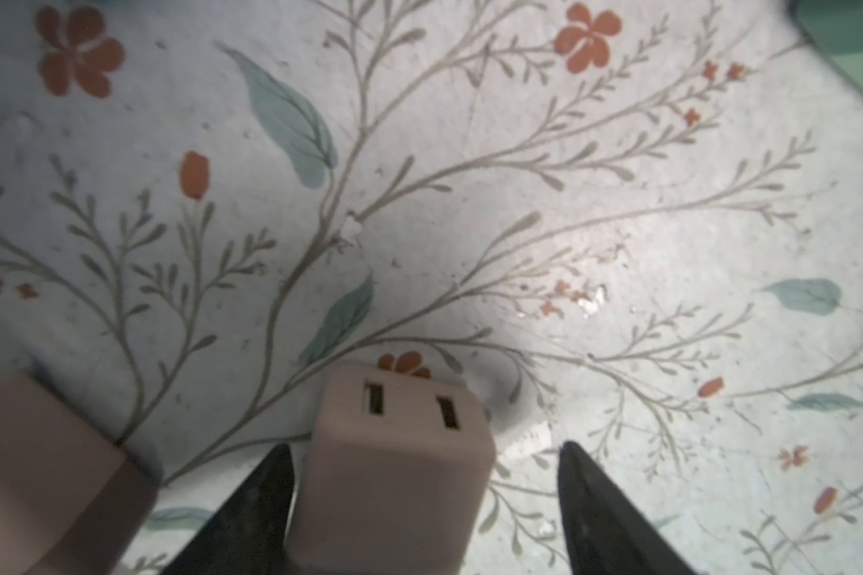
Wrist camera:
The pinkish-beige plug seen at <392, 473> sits 17 millimetres from the gripper's fingertips.
